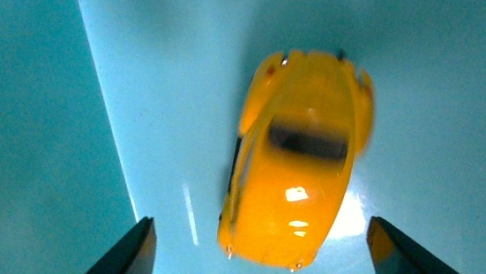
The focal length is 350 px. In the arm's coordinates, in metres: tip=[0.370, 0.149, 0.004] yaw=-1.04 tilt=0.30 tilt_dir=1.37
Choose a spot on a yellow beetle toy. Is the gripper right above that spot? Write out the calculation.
Yellow beetle toy: pixel (296, 160)
Going straight down, the gripper lands at: (260, 196)
Gap right in the image ≈ 0.010 m
Gap up in the image ≈ 0.014 m
Image right, in the arm's axes = (cos(yaw), sin(yaw)) = (cos(-1.04), sin(-1.04)) = (0.506, -0.862)
Image up, in the arm's axes = (-sin(yaw), cos(yaw)) = (0.862, 0.506)
Move = gap right × image right + gap up × image up = 0.010 × (0.506, -0.862) + 0.014 × (0.862, 0.506) = (0.017, -0.002) m
Target = tip + move = (0.370, 0.149) + (0.017, -0.002) = (0.387, 0.147) m
Distance to move = √(0.017² + (-0.002)²) = 0.017 m
Lined up (within 0.02 m)? 0.017 < 0.02, so yes
